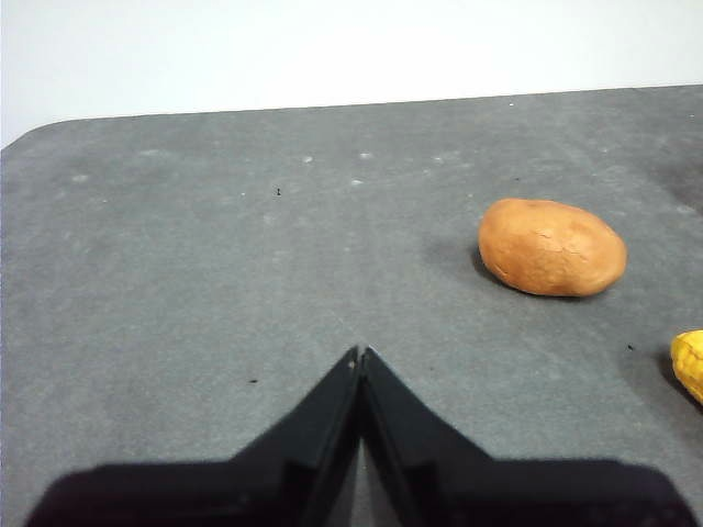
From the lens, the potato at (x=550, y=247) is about 0.305 m away.
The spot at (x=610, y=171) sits 0.492 m from the camera.
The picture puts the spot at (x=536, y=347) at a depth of 0.293 m.
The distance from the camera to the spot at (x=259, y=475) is 0.056 m.
